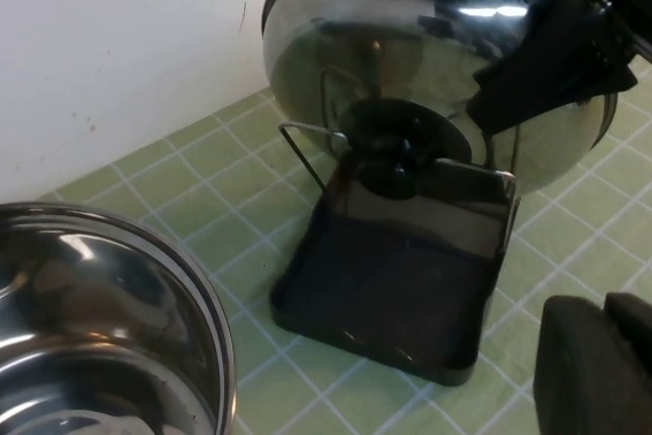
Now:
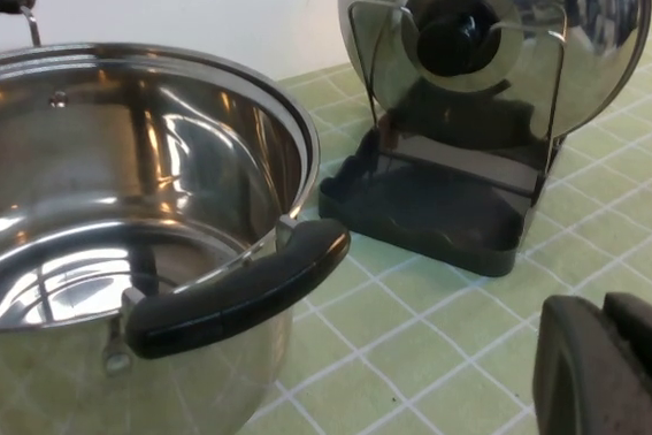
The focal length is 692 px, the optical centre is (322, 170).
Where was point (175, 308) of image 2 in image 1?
out of view
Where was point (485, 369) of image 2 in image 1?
out of view
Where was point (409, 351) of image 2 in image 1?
out of view
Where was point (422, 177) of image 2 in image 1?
[371, 246]
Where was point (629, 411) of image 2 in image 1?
on the gripper
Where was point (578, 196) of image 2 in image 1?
[534, 255]
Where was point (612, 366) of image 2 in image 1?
on the gripper
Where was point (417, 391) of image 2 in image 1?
out of view
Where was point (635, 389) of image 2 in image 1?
on the gripper
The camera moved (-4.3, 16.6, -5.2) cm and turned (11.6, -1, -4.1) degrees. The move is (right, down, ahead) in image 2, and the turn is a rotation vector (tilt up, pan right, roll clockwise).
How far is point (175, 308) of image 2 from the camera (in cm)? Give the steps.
Same point in image 1: out of view, so can't triangulate
Depth by eye ≈ 21.7 cm
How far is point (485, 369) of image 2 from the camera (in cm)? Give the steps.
Same point in image 1: out of view, so can't triangulate
Depth by eye ≈ 41.2 cm
